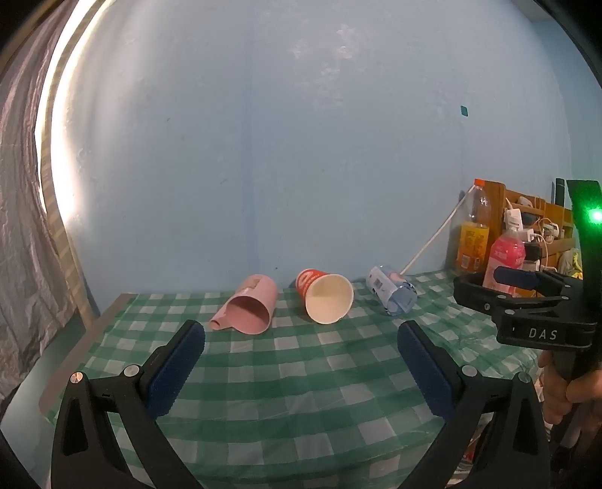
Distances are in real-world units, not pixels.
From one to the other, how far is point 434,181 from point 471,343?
398 millimetres

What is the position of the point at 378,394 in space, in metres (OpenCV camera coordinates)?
(0.098, 0.175, 0.234)

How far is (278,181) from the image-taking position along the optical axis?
0.445 metres

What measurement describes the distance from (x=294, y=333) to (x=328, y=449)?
0.690ft

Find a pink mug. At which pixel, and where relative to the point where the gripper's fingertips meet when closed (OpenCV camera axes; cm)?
[248, 307], offset (-8.9, 6.3, 26.6)

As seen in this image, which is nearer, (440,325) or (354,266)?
(440,325)

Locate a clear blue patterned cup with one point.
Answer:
[393, 290]

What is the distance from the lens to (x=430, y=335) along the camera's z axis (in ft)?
1.070

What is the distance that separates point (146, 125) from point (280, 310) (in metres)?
0.484

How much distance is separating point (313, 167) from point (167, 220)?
326 mm

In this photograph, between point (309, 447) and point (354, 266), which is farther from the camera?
point (354, 266)

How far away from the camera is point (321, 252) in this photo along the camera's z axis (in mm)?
506

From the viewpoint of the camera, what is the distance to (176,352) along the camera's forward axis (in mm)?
77

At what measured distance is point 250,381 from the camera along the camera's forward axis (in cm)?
26.0

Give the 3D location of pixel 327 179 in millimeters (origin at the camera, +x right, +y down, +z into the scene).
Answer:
(58, -150, 458)

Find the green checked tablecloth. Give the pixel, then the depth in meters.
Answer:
(301, 376), 0.271 meters

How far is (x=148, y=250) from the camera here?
1.446ft

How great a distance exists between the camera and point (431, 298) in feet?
1.434

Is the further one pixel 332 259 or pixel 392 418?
pixel 332 259

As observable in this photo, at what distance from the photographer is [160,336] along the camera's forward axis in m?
0.325

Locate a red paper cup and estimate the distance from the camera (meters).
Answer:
(326, 295), 0.426 meters
